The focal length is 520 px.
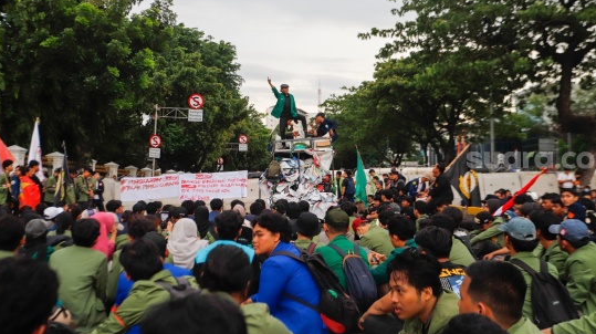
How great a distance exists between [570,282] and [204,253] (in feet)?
9.57

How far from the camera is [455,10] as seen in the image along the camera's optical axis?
60.1 ft

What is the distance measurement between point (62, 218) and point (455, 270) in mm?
4423

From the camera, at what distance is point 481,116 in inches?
1200

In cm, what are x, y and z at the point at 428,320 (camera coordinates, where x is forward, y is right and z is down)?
(300, 74, 87)

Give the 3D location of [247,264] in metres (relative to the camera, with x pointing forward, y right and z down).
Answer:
(2.87, -0.28, 0.54)

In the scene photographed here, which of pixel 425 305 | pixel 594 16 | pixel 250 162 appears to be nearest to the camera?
pixel 425 305

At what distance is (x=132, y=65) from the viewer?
19.9 meters

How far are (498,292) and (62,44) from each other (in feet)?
61.7

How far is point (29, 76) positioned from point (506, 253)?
18074 mm

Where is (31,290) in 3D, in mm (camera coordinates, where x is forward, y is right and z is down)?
(1976, -1018, 471)

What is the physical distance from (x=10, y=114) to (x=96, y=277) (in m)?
16.4

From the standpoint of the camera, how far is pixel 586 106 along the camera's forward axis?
3733cm

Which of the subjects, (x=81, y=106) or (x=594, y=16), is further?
(x=81, y=106)

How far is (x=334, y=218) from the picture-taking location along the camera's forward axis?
5263 mm

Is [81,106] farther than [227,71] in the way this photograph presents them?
No

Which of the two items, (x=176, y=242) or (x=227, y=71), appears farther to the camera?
(x=227, y=71)

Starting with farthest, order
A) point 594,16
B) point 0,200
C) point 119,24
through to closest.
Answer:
point 119,24
point 594,16
point 0,200

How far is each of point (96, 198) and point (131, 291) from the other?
1169cm

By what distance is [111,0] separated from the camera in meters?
21.6

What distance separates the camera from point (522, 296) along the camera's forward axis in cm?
251

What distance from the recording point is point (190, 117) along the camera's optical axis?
82.8 feet

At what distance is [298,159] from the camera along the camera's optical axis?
1513cm
